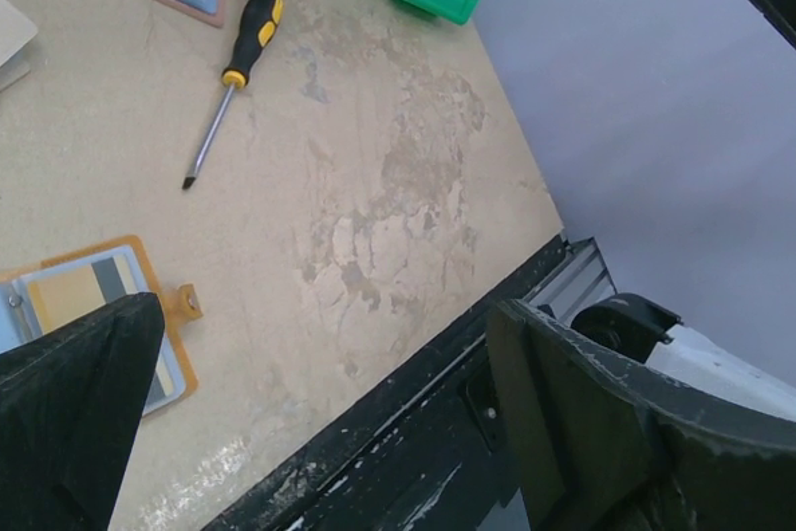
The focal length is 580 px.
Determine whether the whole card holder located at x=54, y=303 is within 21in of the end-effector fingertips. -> yep
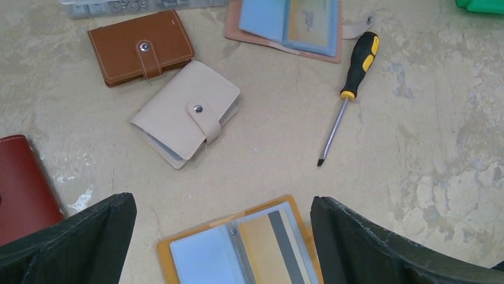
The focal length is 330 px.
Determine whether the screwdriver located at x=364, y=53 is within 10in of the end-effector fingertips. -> nope
